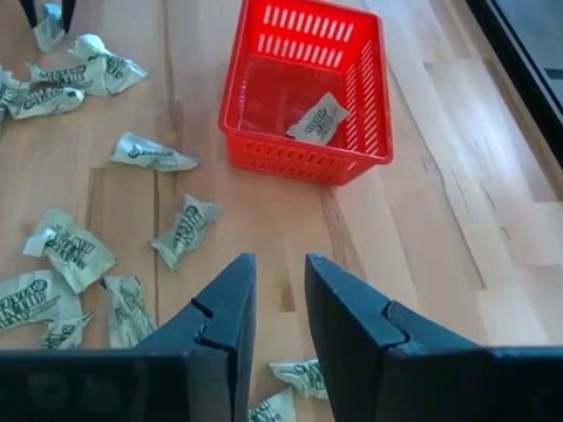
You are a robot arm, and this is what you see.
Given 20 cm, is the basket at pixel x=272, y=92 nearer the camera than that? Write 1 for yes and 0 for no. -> 0
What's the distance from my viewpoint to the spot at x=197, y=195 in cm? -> 26.8 cm.
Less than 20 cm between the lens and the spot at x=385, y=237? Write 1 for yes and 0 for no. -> 0
